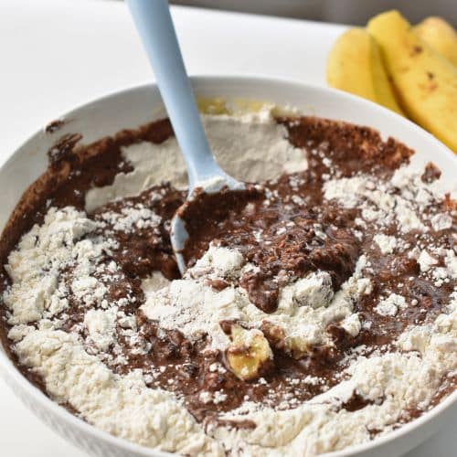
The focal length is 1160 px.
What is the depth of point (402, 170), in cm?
76.2
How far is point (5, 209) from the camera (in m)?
0.708
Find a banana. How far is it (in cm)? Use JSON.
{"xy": [360, 69], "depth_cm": 82.2}
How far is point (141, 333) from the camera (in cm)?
66.0
